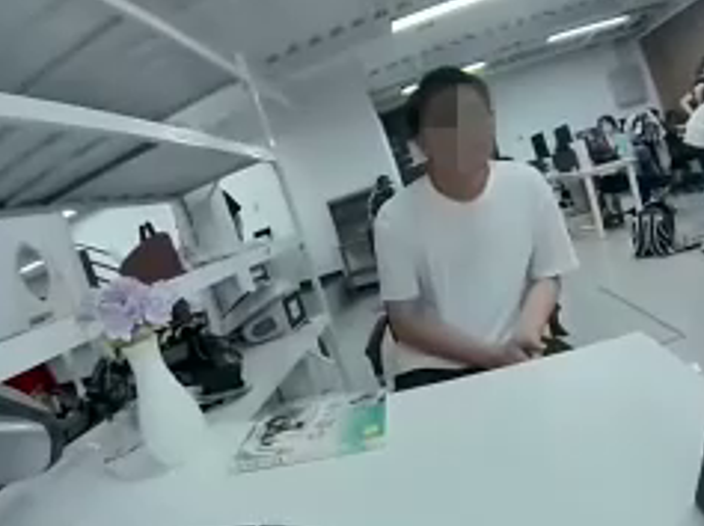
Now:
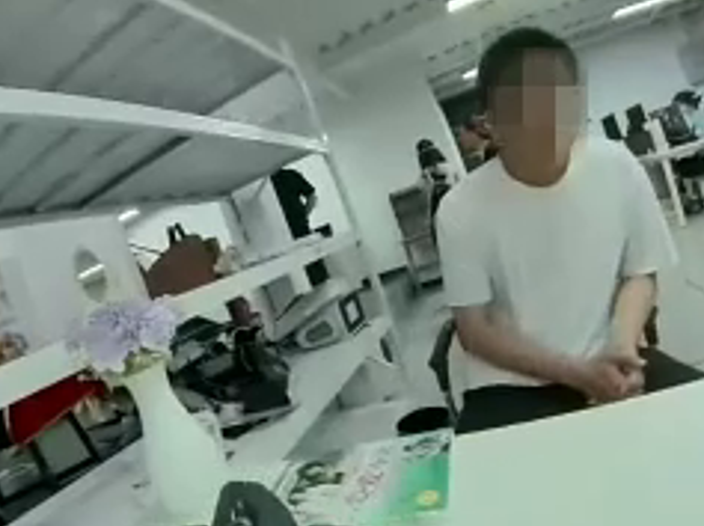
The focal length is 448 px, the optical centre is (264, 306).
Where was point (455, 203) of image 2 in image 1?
[392, 210]
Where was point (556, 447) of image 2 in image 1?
[465, 395]
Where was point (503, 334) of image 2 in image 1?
[429, 325]
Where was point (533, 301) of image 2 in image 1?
[454, 297]
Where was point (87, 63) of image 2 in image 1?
[57, 69]
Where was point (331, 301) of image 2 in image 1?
[275, 299]
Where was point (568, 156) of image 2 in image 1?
[487, 174]
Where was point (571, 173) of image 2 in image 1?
[489, 190]
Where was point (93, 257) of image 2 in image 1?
[35, 252]
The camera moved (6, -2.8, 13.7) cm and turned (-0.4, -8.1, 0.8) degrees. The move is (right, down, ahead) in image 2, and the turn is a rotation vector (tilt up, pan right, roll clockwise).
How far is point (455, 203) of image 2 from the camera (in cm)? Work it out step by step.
In image 1: (392, 210)
Lens distortion: too large to triangulate
Depth by eye ≈ 98.5 cm
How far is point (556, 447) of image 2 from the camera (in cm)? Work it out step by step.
In image 1: (465, 395)
Lens distortion: too large to triangulate
Depth by eye ≈ 39.4 cm
